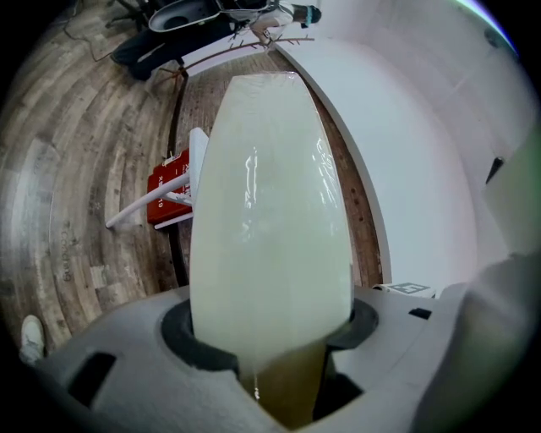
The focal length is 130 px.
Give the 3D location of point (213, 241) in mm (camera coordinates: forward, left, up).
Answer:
(67, 31, -15)

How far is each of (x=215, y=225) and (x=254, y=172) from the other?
0.131 ft

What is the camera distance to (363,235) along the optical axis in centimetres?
70.3

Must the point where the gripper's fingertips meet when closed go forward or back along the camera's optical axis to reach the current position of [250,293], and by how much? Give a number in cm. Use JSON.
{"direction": "back", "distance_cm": 5.1}

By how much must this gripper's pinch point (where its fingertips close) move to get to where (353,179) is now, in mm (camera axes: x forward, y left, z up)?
(643, -559, 282)

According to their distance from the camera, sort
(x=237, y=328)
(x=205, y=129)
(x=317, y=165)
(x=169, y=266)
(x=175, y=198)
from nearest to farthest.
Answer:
(x=237, y=328)
(x=317, y=165)
(x=175, y=198)
(x=169, y=266)
(x=205, y=129)

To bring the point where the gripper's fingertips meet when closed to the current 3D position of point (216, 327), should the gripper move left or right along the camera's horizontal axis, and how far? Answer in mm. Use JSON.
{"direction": "left", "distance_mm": 37}

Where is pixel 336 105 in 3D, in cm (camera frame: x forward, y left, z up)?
(68.6, -47.5, 77.4)

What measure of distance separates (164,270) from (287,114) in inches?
41.33

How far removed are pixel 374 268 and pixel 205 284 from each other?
3.288 ft

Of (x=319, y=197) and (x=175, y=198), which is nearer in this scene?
(x=319, y=197)

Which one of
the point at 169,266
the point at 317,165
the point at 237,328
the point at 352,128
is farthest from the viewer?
the point at 169,266

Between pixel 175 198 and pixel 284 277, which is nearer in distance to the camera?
pixel 284 277

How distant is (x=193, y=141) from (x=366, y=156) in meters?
0.864

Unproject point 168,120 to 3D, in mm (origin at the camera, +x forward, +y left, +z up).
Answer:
(981, 1091, 1012)

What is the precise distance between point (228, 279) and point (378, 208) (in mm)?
836

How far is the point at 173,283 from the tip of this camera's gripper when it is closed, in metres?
1.006

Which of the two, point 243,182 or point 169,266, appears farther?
point 169,266

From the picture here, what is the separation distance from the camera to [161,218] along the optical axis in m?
0.666

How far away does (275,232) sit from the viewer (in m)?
0.067

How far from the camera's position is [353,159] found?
2.359ft

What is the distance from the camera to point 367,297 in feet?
0.198

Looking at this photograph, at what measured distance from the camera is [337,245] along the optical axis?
6.3 cm

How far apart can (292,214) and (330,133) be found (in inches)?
41.58

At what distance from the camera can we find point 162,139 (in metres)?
0.907

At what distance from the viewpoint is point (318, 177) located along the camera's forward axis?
7.4 cm

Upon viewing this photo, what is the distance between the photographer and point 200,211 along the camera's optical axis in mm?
72
